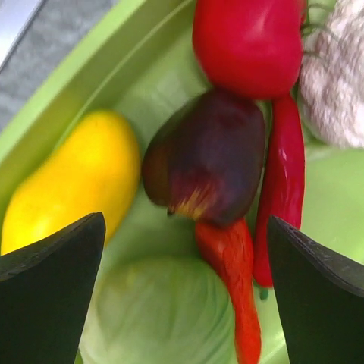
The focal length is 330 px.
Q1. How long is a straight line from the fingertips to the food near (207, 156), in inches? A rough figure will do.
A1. 2 in.

